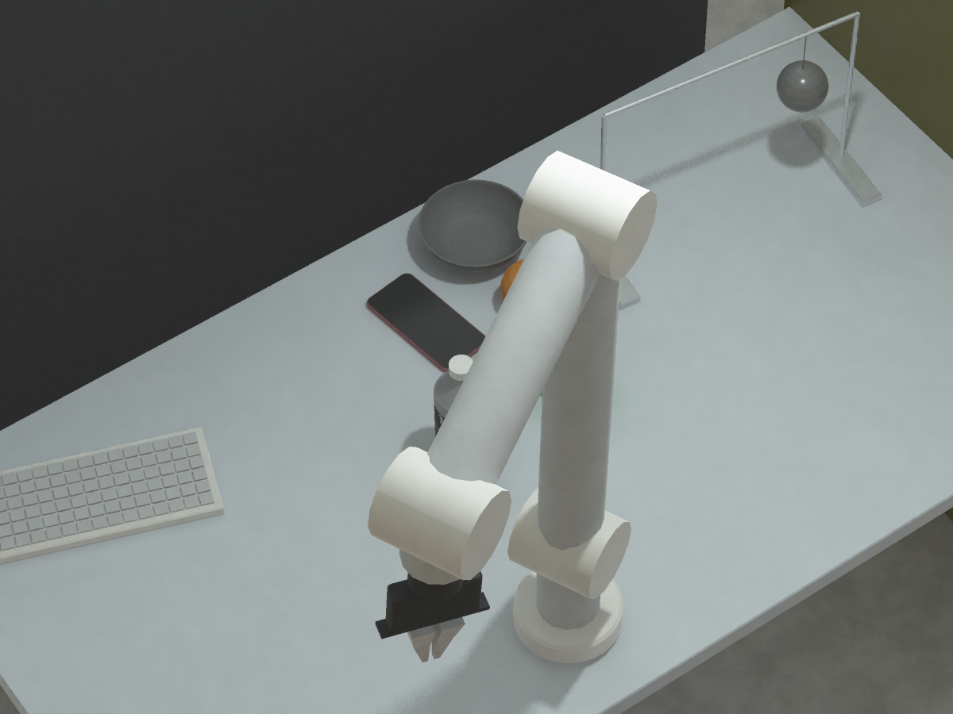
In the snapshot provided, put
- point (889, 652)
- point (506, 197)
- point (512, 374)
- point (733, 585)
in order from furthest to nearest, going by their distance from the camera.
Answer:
point (889, 652) → point (506, 197) → point (733, 585) → point (512, 374)

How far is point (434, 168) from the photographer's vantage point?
446.5 centimetres

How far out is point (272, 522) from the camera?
12.574 feet

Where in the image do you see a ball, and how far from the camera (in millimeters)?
[802,86], 3973 millimeters

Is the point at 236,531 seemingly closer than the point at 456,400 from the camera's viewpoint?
No

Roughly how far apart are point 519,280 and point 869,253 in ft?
3.425

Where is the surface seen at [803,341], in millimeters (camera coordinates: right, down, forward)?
(417, -20, 3994)

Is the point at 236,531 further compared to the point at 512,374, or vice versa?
the point at 236,531

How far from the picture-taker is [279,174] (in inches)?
167.55

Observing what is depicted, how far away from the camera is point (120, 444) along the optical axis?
3.891m

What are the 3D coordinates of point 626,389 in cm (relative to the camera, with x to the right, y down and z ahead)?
(19.0, 4.2, 395.0)

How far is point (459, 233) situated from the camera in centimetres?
410.6

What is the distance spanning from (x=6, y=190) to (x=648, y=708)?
123.1 centimetres

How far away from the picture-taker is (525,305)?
10.276 feet

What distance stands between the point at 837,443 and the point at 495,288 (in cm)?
49.5

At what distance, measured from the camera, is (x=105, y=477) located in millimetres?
3857

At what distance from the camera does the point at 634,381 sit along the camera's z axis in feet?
12.986

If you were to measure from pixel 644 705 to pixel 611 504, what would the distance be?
0.728m

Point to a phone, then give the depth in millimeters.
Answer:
(425, 320), 4012 millimeters
